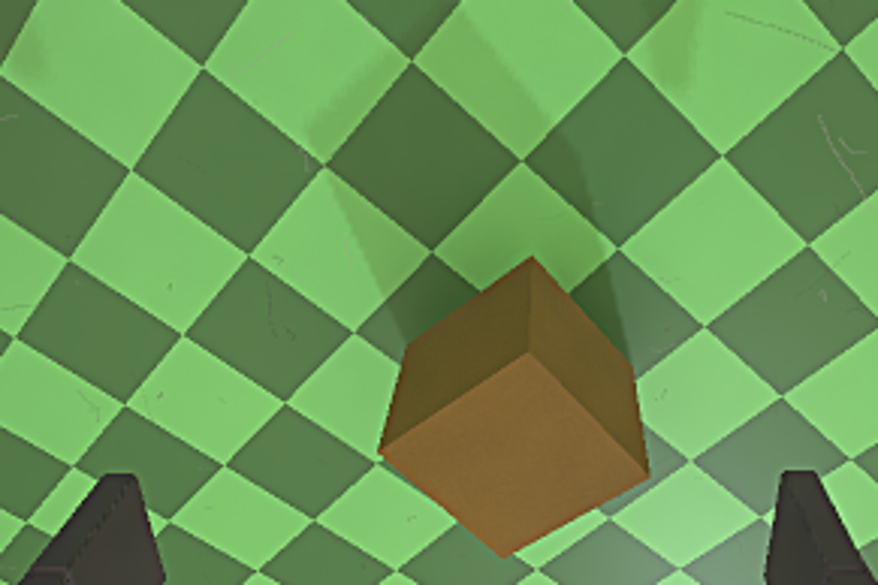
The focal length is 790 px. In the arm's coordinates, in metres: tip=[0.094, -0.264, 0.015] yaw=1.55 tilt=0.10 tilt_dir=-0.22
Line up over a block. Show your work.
Block: pixel (517, 414)
Spot straight below the gripper: (468, 466)
Gap right in the image ≈ 0.009 m
Gap up in the image ≈ 0.013 m
Image right, in the arm's axes = (cos(yaw), sin(yaw)) = (cos(1.55), sin(1.55)) = (0.021, 1.000)
Image up, in the arm's axes = (-sin(yaw), cos(yaw)) = (-1.000, 0.021)
Move = gap right × image right + gap up × image up = 0.009 × (0.021, 1.000) + 0.013 × (-1.000, 0.021) = (-0.013, 0.009) m
Goal = tip + move = (0.094, -0.264) + (-0.013, 0.009) = (0.081, -0.255) m
Distance to move = √((-0.013)² + 0.009²) = 0.016 m
Lined up before the move (within 0.02 m)? 0.016 < 0.02, so yes
